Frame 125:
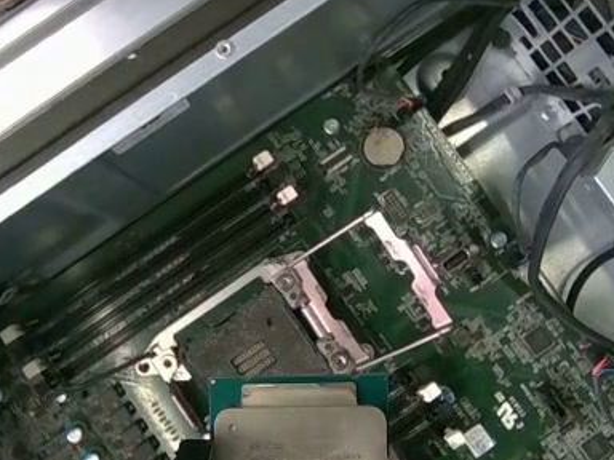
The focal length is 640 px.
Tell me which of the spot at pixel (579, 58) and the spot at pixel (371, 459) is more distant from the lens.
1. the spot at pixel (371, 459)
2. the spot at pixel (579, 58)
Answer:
2
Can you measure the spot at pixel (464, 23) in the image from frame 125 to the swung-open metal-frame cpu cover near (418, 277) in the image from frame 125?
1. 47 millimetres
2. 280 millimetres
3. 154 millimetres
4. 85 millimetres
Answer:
3
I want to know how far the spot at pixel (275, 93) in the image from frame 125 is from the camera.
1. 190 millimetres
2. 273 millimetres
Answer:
2
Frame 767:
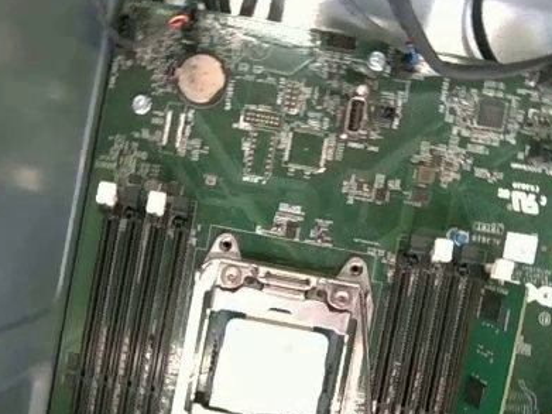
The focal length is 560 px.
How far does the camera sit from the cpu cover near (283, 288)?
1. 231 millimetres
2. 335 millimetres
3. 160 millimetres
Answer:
1
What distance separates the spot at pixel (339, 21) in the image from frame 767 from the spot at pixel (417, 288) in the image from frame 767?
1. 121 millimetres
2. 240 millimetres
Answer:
1
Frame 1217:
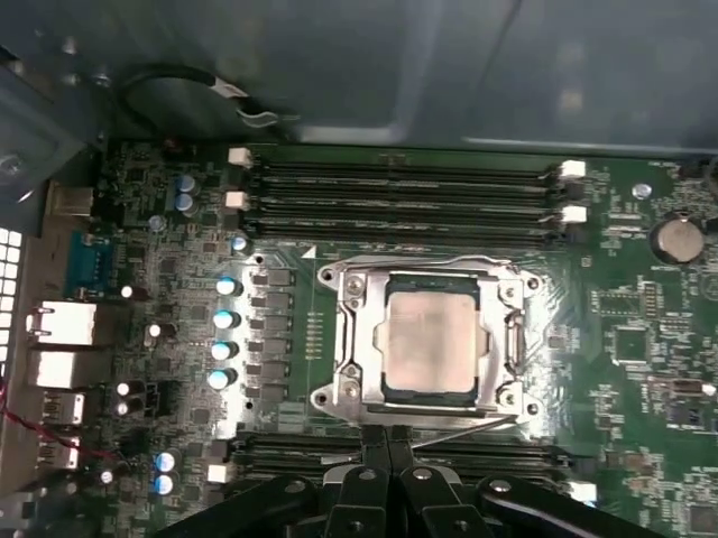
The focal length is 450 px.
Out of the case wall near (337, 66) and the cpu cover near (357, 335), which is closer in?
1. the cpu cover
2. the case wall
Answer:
2
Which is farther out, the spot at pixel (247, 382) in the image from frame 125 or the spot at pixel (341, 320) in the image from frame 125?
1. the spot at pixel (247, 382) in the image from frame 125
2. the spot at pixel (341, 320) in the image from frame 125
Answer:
2
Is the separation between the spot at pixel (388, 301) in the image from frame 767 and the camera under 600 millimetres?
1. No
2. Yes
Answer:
2
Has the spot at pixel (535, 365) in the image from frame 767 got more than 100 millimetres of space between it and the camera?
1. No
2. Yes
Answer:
2
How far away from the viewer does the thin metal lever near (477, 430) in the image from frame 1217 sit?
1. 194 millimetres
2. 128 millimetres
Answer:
1
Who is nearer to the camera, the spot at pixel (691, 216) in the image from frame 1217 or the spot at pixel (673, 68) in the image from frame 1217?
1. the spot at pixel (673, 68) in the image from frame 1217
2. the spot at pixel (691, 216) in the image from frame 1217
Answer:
1
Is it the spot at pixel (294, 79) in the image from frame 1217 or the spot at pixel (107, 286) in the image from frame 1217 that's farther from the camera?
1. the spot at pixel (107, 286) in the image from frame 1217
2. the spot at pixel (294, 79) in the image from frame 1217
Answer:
1
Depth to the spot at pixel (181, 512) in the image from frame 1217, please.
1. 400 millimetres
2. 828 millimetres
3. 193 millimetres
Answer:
3
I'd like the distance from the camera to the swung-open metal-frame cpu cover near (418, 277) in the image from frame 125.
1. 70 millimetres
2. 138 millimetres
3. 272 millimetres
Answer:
3
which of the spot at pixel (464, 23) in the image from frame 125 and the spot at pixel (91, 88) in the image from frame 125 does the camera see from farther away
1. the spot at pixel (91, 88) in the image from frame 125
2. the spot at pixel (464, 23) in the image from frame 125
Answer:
2
